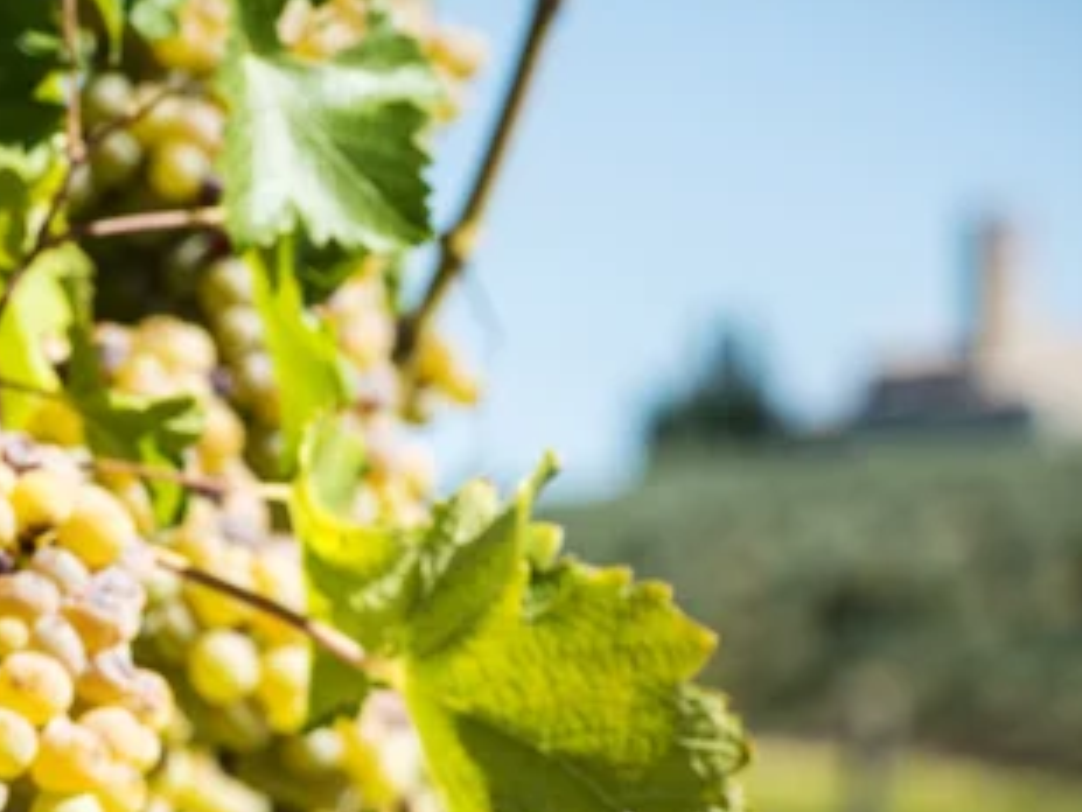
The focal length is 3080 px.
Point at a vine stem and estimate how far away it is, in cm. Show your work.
Position in the image: (271, 607)
Endpoints: (152, 551), (372, 663)
Apparent size = √((372 − 152)² + (663 − 551)²) = 247 px
True size ≈ 6.3 cm
Depth = focal length × true size / apparent size = 3080 × 6.3 / 247 = 78.6 cm
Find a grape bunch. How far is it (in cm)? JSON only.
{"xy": [22, 743], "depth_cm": 68.8}
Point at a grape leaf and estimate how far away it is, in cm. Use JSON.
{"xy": [544, 771], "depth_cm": 74.2}
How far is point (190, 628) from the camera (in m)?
0.830
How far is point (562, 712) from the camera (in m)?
0.740
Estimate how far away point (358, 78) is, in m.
0.832
